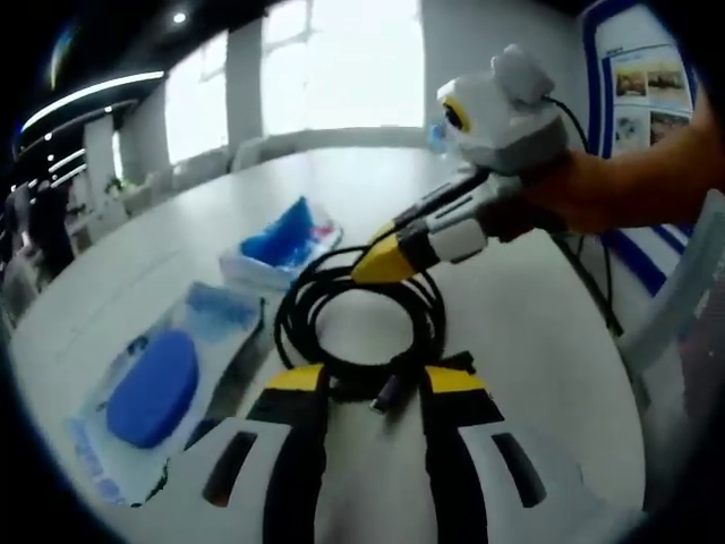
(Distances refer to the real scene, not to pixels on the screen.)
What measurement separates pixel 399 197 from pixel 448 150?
1.031 metres

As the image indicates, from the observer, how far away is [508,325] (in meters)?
0.164

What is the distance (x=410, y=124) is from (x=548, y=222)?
2.167m

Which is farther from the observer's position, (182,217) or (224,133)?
(224,133)

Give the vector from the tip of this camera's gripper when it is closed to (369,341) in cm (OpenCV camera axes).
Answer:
(0.1, 0.1, 3.5)

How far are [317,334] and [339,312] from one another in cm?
2.8

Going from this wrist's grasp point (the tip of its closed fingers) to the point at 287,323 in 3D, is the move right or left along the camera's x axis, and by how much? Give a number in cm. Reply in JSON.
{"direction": "left", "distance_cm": 5.6}

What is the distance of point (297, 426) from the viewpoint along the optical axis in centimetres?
6.1

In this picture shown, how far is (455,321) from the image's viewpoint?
0.173 m

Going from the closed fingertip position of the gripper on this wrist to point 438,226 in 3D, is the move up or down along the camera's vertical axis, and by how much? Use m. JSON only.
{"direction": "up", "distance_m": 0.071}

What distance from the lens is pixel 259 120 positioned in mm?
2146

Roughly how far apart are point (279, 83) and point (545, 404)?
2.934 m

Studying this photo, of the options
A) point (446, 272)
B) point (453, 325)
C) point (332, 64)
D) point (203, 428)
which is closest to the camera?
point (203, 428)

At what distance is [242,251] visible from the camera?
0.195 meters

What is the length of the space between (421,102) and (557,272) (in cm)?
209.7

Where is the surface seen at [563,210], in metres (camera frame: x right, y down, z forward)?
(0.113, -0.033, 0.106)

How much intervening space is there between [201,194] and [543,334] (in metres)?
0.911

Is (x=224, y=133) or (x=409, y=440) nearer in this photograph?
(x=409, y=440)

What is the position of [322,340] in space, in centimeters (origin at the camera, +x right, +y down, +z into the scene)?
(-3.5, 5.2, 16.0)

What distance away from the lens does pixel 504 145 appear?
4.00 inches

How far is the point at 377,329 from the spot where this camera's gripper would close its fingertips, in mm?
46

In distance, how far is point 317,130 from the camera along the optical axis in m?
2.106

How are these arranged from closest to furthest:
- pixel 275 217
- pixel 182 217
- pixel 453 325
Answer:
1. pixel 453 325
2. pixel 275 217
3. pixel 182 217

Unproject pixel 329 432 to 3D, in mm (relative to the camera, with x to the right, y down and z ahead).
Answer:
(-23, 88, 104)

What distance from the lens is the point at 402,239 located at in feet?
0.417

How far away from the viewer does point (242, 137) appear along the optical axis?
230.0 centimetres

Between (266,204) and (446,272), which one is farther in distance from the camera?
(266,204)
